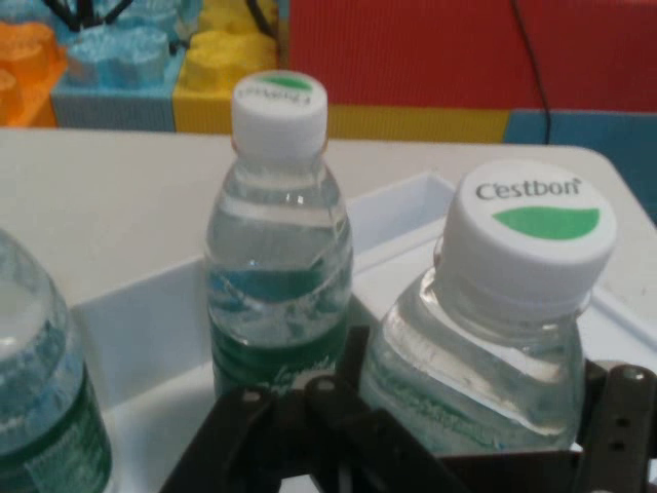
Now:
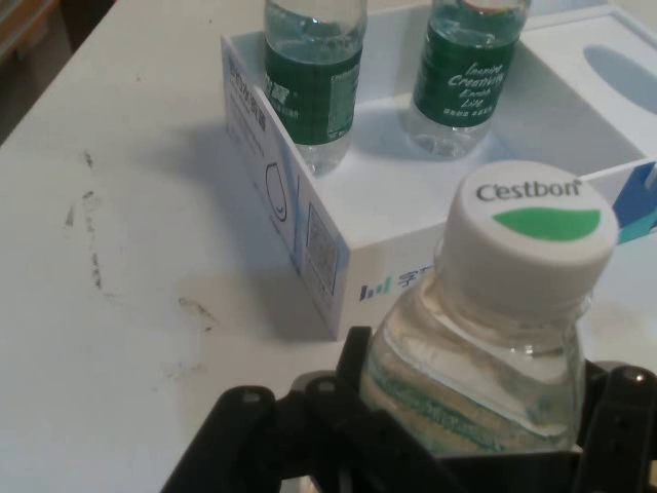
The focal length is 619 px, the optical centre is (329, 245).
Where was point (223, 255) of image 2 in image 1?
out of view
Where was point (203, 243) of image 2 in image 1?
out of view
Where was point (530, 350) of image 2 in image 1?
moved
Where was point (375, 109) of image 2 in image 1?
[176, 392]
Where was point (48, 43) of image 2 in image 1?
out of view
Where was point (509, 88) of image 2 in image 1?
hidden
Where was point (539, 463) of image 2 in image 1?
on the gripper
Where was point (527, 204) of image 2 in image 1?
moved
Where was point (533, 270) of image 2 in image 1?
moved
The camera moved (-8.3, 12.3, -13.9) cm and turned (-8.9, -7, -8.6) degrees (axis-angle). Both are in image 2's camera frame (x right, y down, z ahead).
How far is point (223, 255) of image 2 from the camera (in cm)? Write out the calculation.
Same point in image 1: out of view, so can't triangulate
Depth ≈ 37.8 cm
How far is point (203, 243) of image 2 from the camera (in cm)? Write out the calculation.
Same point in image 1: out of view, so can't triangulate
Depth ≈ 38.3 cm
